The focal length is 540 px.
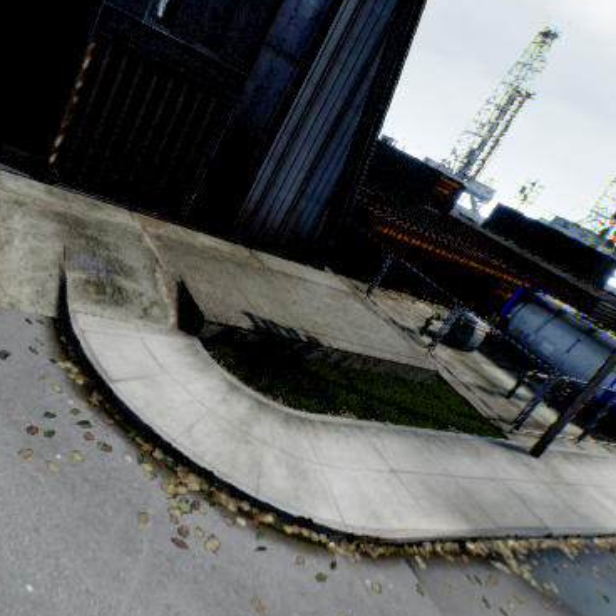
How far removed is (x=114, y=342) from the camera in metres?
10.0

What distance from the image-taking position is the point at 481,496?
12588 millimetres

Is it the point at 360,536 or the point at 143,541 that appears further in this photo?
the point at 360,536

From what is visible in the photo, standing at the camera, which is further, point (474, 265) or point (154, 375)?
point (474, 265)

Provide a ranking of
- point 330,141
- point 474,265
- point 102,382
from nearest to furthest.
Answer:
point 102,382, point 330,141, point 474,265

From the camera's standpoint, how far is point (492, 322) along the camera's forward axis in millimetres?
23287

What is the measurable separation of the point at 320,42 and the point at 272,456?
12488 millimetres

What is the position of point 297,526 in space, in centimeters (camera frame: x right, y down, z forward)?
(-25, 339, 869)

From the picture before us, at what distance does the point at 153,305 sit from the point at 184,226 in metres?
5.72

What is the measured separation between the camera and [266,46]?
15.4 metres

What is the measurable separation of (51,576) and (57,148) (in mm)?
11797

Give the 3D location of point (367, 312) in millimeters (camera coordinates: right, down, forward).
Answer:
(1864, 89, 18953)

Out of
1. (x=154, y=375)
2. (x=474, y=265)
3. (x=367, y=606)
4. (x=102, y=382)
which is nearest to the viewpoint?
(x=367, y=606)

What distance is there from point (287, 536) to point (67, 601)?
11.8ft

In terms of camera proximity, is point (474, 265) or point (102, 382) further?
point (474, 265)

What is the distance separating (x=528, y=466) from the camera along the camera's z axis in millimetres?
15541

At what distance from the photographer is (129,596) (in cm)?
613

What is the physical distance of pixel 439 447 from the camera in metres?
13.6

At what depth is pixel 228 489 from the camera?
843 cm

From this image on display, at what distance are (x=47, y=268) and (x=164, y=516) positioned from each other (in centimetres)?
608

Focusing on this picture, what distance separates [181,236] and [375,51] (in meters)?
8.67

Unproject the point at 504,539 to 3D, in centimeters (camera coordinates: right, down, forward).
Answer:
(374, 454, 1173)

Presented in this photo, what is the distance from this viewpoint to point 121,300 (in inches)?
444
